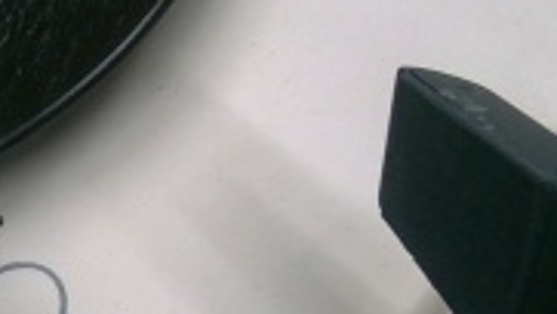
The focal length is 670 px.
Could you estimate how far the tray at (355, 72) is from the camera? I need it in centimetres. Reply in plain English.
The tray at (355, 72) appears at a camera distance of 16.9 cm.
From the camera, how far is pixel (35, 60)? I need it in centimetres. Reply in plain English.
The camera is separated from pixel (35, 60) by 16.5 cm.
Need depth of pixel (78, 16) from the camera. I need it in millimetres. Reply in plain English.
Pixel (78, 16) appears at a camera distance of 170 mm.
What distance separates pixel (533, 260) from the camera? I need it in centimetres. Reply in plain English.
The camera is separated from pixel (533, 260) by 8.2 cm.
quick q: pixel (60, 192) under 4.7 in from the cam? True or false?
False
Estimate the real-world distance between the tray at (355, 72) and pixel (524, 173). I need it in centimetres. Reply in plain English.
As the crow flies, the tray at (355, 72) to pixel (524, 173) is 9.1 cm.
